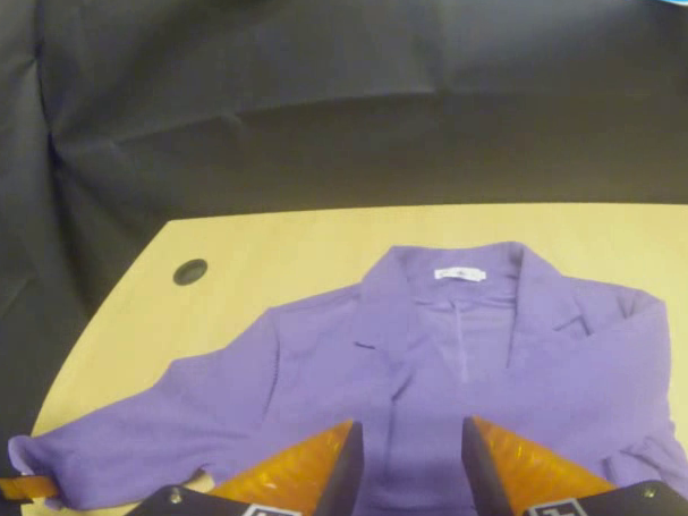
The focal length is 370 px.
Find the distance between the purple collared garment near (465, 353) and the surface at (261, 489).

256 mm

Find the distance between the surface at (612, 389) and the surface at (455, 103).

404 mm

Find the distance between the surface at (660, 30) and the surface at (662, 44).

25 mm

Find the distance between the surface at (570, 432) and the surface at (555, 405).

29 mm

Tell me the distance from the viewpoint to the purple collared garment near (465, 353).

304 mm

